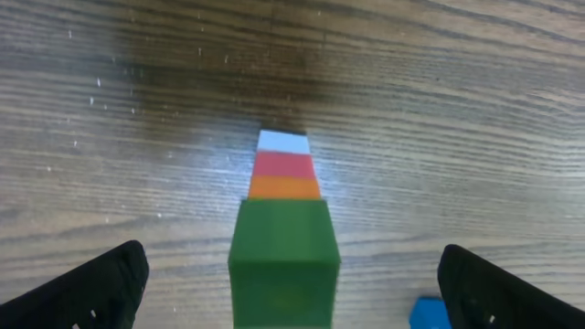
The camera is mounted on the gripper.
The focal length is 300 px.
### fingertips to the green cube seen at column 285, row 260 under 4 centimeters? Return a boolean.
true

